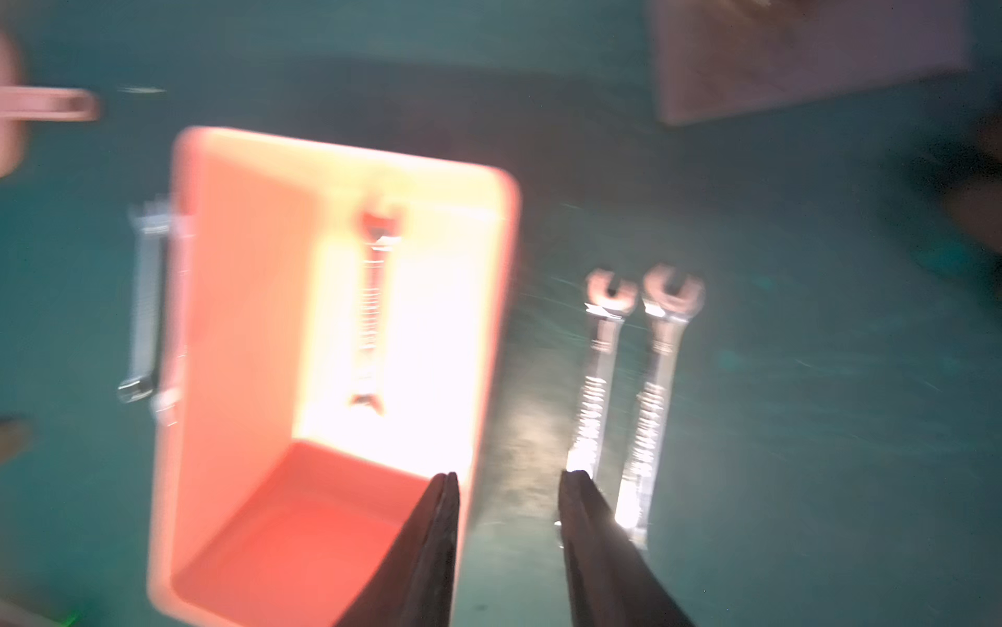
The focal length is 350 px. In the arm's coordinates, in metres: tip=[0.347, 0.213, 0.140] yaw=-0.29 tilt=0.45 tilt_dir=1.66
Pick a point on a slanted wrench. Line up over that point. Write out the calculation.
Slanted wrench: pixel (669, 310)
Where the gripper would land: (536, 377)
Gap right in the image ≈ 0.079 m
Gap up in the image ≈ 0.042 m
Image right, in the arm's axes = (cos(yaw), sin(yaw)) = (cos(-0.29), sin(-0.29)) = (0.958, -0.286)
Image up, in the arm's axes = (-sin(yaw), cos(yaw)) = (0.286, 0.958)
Move = gap right × image right + gap up × image up = 0.079 × (0.958, -0.286) + 0.042 × (0.286, 0.958) = (0.088, 0.018) m
Target = tip + move = (0.347, 0.213) + (0.088, 0.018) = (0.435, 0.231) m
Distance to move = √(0.088² + 0.018²) = 0.090 m
Lined up before moving (within 0.02 m)? 0.090 ≥ 0.02, so no
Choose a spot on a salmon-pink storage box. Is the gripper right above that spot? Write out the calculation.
Salmon-pink storage box: pixel (290, 482)
Where the gripper would land: (536, 377)
Gap right in the image ≈ -0.175 m
Gap up in the image ≈ -0.078 m
Image right, in the arm's axes = (cos(yaw), sin(yaw)) = (cos(-0.29), sin(-0.29)) = (0.958, -0.286)
Image up, in the arm's axes = (-sin(yaw), cos(yaw)) = (0.286, 0.958)
Move = gap right × image right + gap up × image up = -0.175 × (0.958, -0.286) + (-0.078) × (0.286, 0.958) = (-0.190, -0.025) m
Target = tip + move = (0.347, 0.213) + (-0.190, -0.025) = (0.157, 0.188) m
Distance to move = √((-0.190)² + (-0.025)²) = 0.192 m
Lined up (within 0.02 m)? 0.192 ≥ 0.02, so no
